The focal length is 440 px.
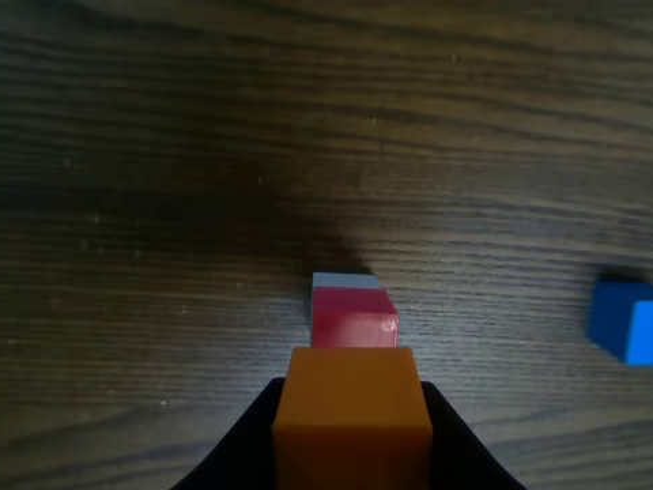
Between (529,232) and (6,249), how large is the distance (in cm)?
21.0

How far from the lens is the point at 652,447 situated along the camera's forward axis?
0.656 feet

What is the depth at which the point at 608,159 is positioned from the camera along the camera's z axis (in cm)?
17.6

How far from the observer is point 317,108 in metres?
0.17

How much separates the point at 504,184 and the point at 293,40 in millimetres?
100

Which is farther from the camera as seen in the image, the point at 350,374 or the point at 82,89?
the point at 82,89

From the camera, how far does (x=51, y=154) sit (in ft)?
0.56

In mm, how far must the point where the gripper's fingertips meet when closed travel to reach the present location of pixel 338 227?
92

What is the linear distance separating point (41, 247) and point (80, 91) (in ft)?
0.20

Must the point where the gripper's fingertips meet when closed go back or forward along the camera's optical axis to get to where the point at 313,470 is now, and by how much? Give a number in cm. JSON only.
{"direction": "back", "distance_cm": 2.6}

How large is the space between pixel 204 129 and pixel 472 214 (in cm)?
11.1

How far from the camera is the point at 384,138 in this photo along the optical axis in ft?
0.56

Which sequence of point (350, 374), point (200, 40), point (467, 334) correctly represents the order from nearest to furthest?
1. point (350, 374)
2. point (200, 40)
3. point (467, 334)

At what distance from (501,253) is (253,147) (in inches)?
4.32

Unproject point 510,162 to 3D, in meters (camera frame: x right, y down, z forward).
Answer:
(0.075, -0.033, 0.175)

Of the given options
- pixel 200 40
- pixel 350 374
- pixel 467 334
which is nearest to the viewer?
pixel 350 374

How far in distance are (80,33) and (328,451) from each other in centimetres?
17.0

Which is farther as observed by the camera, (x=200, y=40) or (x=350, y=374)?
(x=200, y=40)

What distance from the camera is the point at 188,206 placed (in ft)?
0.57

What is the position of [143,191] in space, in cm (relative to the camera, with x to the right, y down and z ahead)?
(-7.0, -2.1, 17.3)

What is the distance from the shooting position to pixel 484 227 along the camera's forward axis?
0.588 ft

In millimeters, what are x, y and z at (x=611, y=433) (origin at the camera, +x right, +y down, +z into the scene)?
(133, 88, 198)

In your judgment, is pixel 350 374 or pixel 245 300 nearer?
pixel 350 374

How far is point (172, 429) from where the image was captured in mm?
191

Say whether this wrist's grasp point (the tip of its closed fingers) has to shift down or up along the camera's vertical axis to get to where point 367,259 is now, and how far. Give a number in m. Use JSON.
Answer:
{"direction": "up", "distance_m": 0.030}

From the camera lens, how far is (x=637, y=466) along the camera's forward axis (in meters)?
0.20

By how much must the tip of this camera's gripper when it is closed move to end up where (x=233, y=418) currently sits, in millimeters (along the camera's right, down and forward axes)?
(-45, 39, 95)
